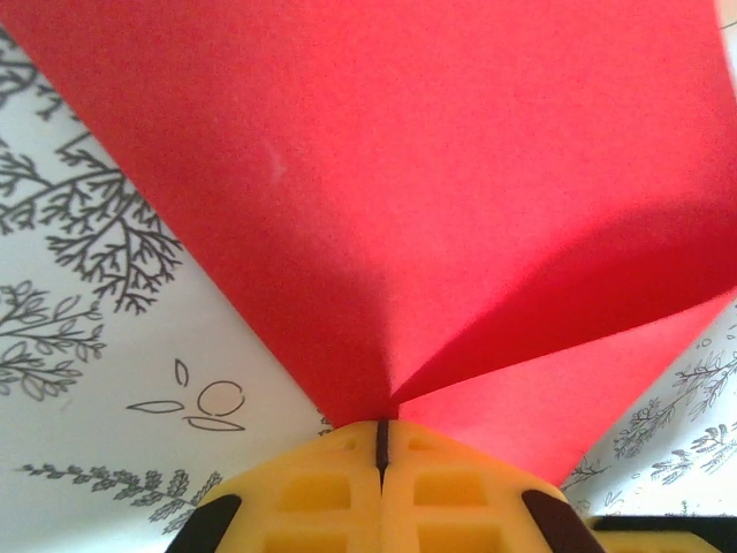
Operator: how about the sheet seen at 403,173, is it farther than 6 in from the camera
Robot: No
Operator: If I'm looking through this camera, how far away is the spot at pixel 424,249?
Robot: Approx. 3.1 in
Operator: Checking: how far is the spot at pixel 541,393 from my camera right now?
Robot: Approx. 4.3 in
